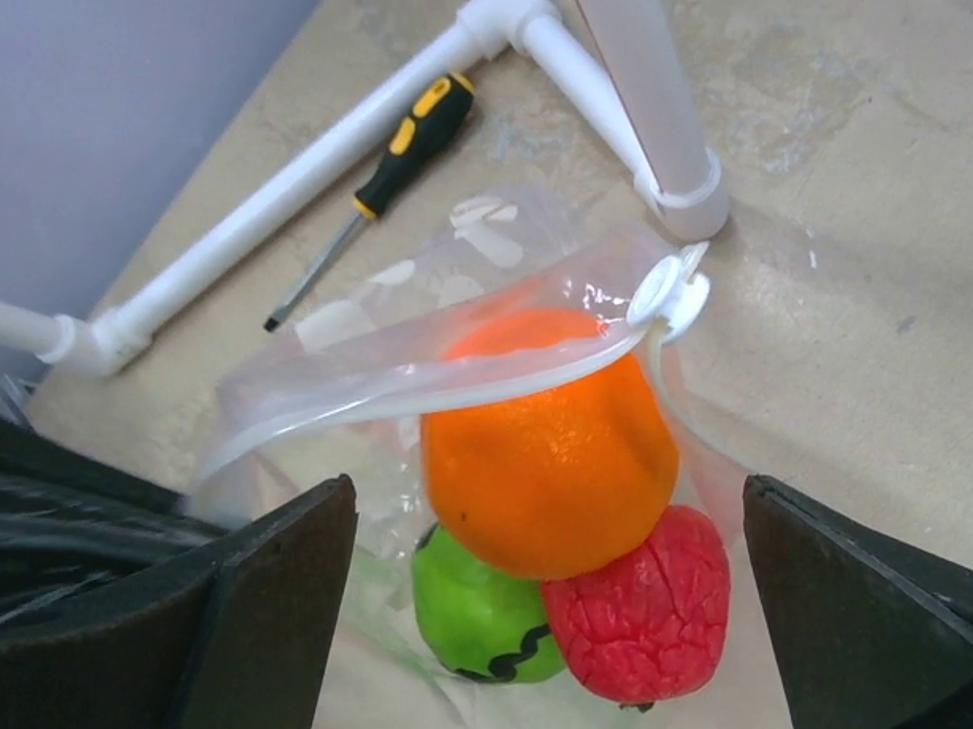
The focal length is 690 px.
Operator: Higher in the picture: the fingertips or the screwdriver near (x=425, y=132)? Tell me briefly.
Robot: The screwdriver near (x=425, y=132) is higher in the picture.
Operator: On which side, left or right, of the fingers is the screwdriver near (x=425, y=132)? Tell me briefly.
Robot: Left, that's it.
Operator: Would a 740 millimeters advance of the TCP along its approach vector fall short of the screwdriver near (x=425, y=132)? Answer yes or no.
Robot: No.
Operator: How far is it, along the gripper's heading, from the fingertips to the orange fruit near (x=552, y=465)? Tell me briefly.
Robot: Around 20 millimeters forward.
